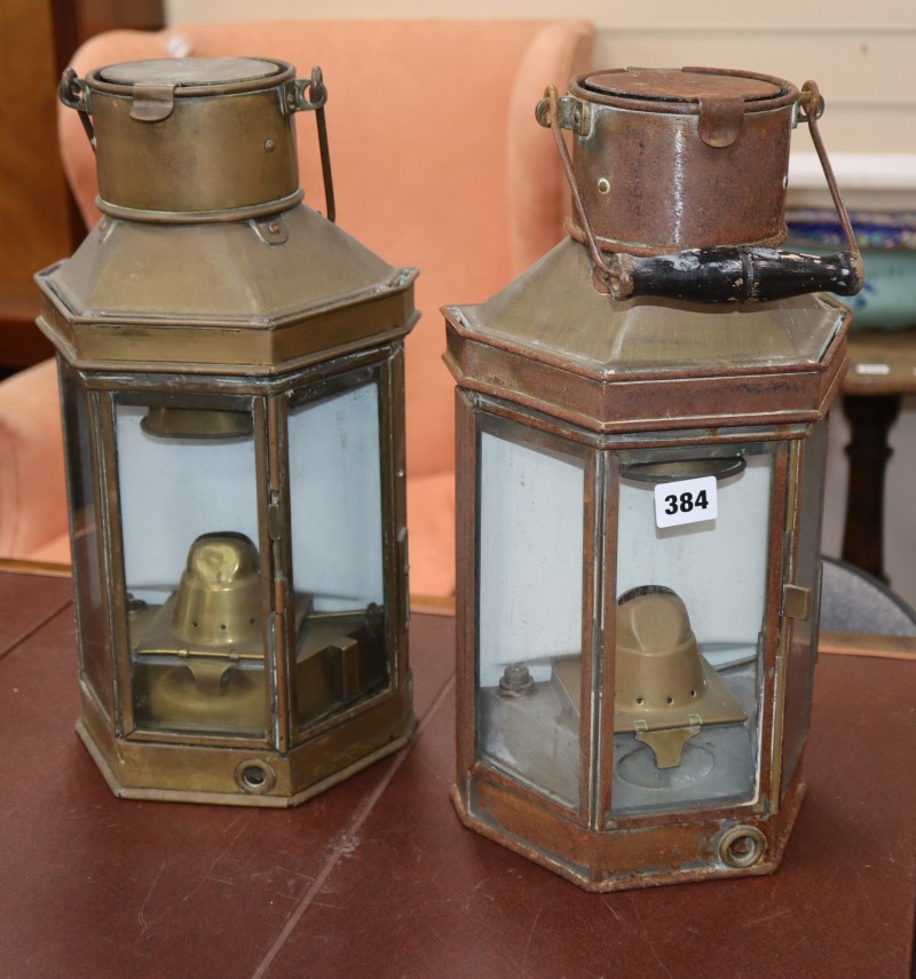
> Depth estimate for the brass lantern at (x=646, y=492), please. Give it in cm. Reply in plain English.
The depth of the brass lantern at (x=646, y=492) is 104.7 cm.
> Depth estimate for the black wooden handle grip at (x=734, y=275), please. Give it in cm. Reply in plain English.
The depth of the black wooden handle grip at (x=734, y=275) is 96.2 cm.
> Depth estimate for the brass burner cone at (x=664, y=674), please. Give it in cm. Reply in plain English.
The depth of the brass burner cone at (x=664, y=674) is 105.6 cm.
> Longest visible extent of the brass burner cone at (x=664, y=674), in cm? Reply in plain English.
Measured along its longest side, the brass burner cone at (x=664, y=674) is about 8.8 cm.
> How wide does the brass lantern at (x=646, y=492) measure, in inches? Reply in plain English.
The real-world width of the brass lantern at (x=646, y=492) is close to 6.7 in.
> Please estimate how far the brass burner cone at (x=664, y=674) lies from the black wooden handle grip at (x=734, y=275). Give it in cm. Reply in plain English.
The brass burner cone at (x=664, y=674) and the black wooden handle grip at (x=734, y=275) are 20.9 cm apart.
